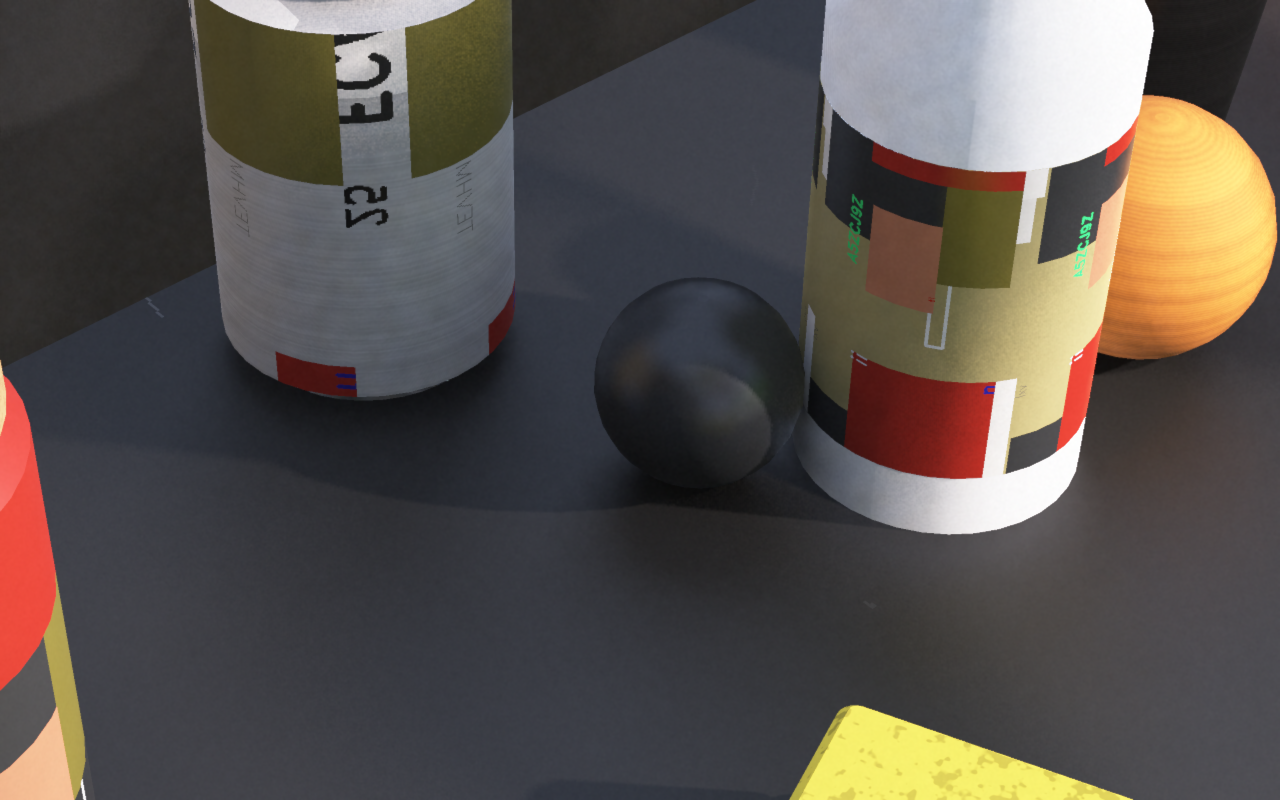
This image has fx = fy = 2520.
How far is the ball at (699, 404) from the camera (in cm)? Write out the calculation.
Real span ~ 4.2 cm
Opposite edges: (699, 277), (699, 487)
Apparent span = 487 - 277 = 210 px
Distance = focal length * real span / apparent span = 2520 * 4.2 / 210 = 50.4 cm
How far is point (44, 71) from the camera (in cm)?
89.0
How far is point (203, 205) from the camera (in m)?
0.977
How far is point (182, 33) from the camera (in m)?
0.926
